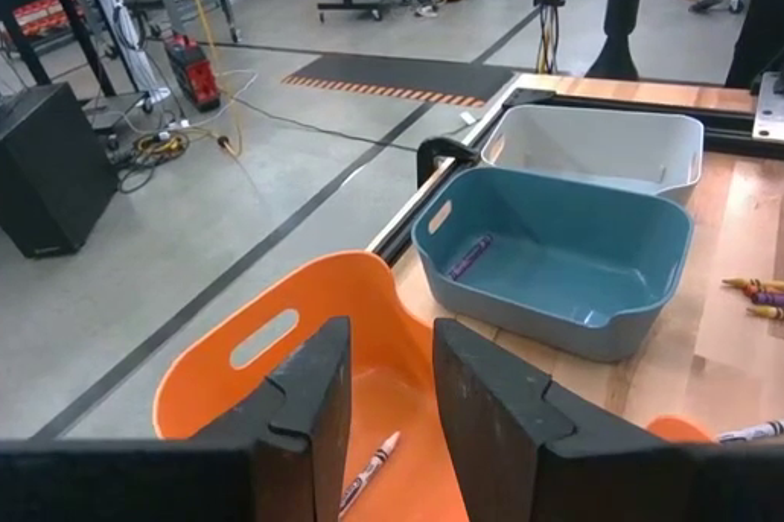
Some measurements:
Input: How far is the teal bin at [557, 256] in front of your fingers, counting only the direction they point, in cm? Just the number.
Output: 36.0
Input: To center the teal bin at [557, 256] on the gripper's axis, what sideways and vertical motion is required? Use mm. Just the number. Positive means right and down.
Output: [+196, +114]
